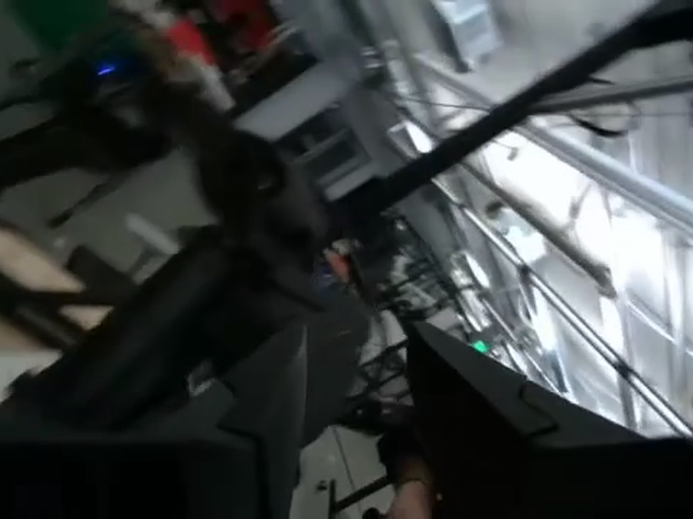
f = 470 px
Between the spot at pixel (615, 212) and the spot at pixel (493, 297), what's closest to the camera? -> spot at pixel (615, 212)
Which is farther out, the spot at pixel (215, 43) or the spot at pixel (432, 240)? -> spot at pixel (432, 240)
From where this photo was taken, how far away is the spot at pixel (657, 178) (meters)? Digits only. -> 3.08
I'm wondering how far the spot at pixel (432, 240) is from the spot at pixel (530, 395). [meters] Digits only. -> 5.63
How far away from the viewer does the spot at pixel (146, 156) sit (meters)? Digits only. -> 0.45
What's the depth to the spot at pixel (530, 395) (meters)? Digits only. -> 0.07
